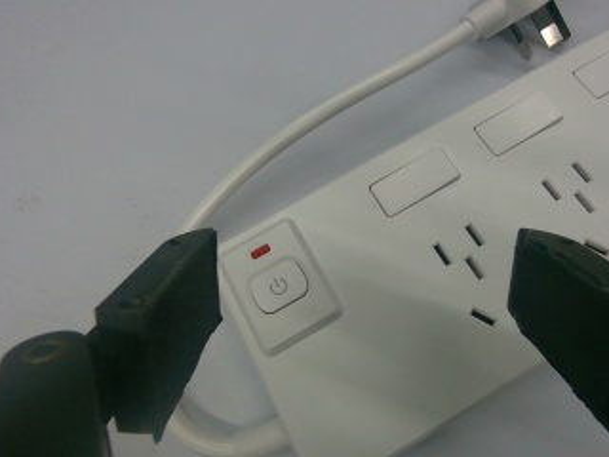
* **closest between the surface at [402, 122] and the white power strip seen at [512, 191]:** the white power strip seen at [512, 191]
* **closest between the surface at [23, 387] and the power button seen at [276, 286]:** the surface at [23, 387]
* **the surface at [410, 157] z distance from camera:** 14.6 cm
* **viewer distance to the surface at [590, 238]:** 12.8 cm
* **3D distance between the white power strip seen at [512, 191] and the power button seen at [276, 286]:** 8.5 cm
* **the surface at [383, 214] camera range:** 14.0 cm
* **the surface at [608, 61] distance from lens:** 14.4 cm
